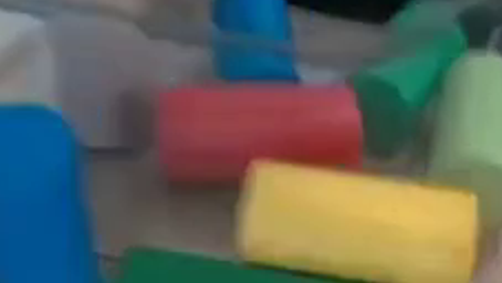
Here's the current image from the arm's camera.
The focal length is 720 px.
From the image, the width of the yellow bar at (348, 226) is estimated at 3 centimetres.
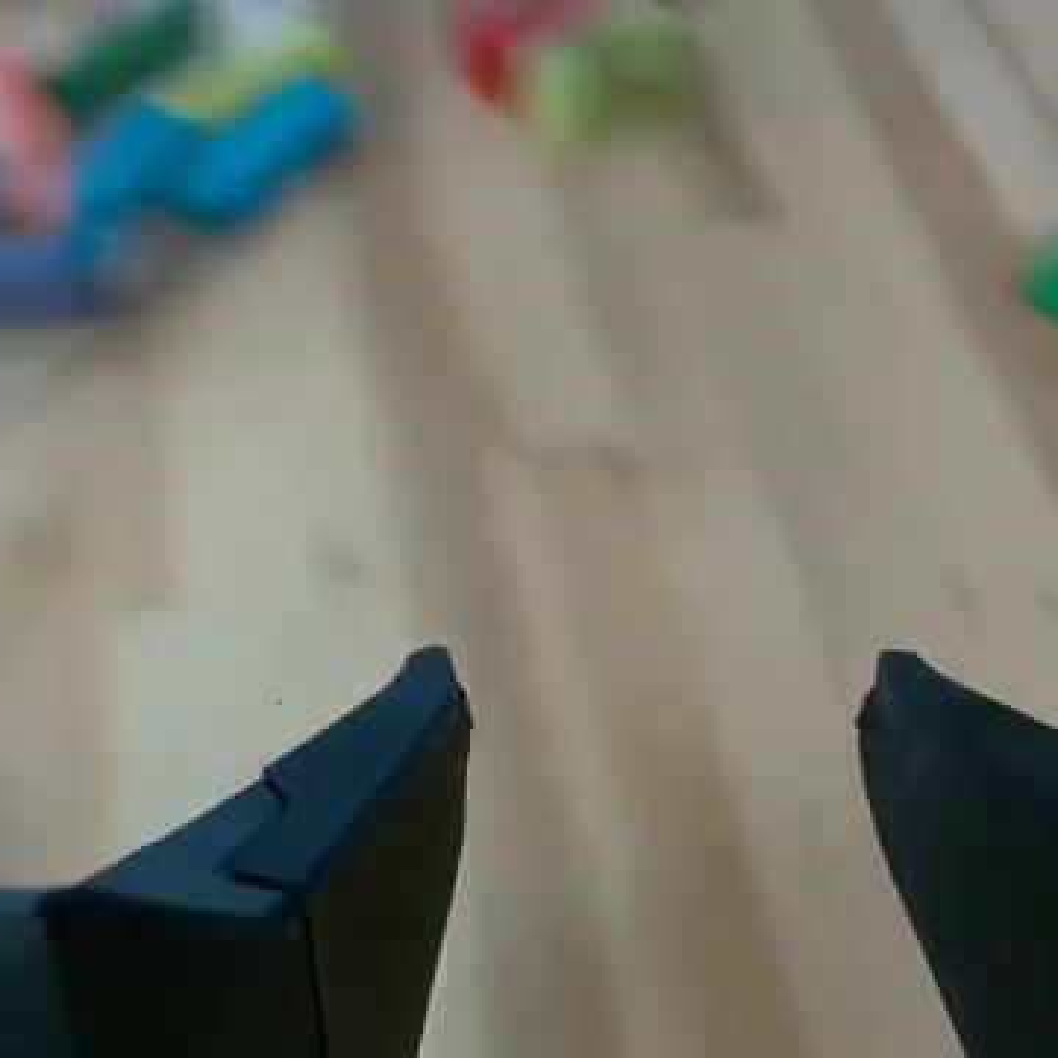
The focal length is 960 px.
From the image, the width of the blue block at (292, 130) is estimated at 3 centimetres.
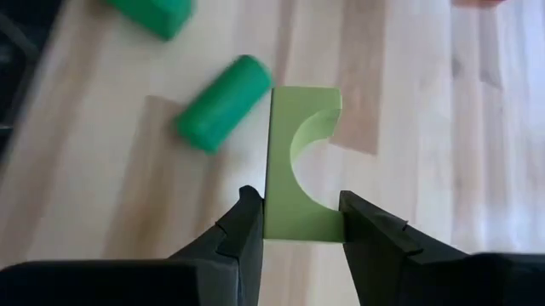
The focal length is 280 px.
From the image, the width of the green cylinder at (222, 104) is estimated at 3 centimetres.
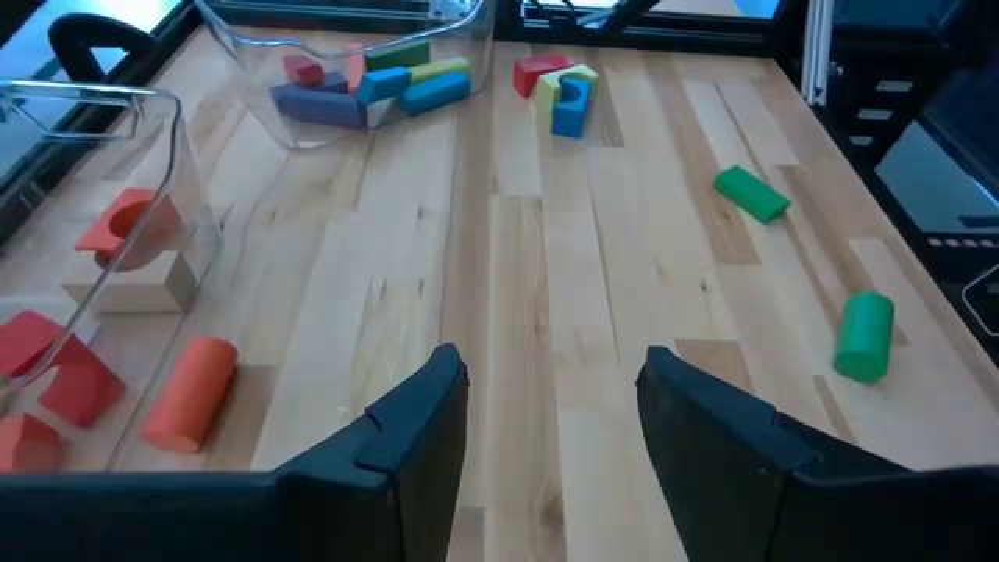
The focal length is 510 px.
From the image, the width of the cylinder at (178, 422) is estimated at 3 centimetres.
